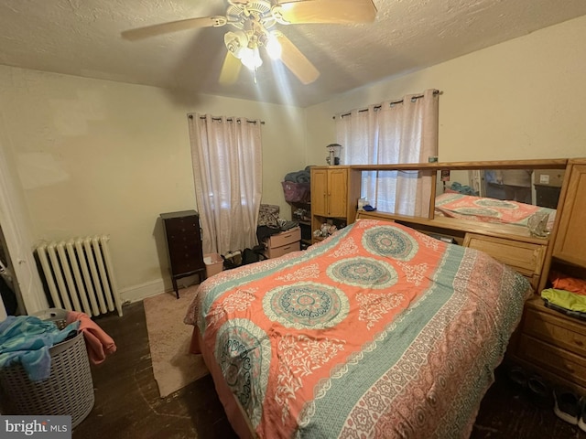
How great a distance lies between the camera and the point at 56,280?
2.11 meters

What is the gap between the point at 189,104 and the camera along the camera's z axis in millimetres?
2771

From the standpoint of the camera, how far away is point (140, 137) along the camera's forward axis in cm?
256

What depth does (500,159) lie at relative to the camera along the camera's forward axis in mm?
1900

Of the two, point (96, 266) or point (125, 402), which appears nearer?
point (125, 402)

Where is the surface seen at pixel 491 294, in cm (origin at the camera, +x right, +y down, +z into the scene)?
(122, 46, 143)

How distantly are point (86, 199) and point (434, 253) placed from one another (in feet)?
10.9

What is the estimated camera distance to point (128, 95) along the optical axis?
7.97 ft

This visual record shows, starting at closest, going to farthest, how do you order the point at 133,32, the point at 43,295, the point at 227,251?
the point at 133,32 → the point at 43,295 → the point at 227,251

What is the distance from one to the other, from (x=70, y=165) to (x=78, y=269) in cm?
100

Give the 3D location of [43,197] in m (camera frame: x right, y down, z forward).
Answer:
(-2.34, -0.21, 2.18)

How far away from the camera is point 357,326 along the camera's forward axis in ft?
3.99

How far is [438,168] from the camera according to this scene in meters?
2.12

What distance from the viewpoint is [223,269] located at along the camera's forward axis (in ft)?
10.3

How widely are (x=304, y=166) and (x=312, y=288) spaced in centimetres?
264

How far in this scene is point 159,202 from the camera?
2777 millimetres

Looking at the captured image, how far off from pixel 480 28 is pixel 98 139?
3367mm

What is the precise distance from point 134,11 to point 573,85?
2797mm

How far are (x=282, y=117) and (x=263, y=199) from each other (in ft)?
4.18

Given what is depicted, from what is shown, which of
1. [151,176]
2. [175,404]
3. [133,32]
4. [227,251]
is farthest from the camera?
[227,251]

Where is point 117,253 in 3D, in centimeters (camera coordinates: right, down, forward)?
(-197, 39, 261)

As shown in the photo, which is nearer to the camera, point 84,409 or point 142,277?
point 84,409

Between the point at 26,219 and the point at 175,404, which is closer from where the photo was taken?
the point at 175,404
